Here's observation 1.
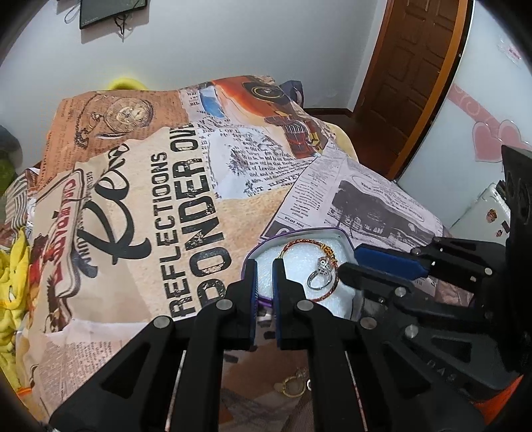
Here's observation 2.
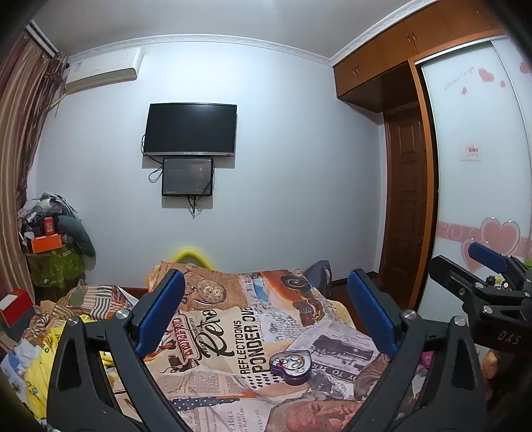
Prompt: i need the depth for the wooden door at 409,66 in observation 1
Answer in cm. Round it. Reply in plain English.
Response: 106 centimeters.

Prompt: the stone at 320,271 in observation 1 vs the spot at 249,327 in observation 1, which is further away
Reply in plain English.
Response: The stone at 320,271 in observation 1 is further.

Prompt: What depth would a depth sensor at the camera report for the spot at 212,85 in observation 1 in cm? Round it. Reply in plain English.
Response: About 58 centimeters from the camera.

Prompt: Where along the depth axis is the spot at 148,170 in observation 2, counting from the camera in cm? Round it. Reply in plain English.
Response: It's about 140 centimeters away.

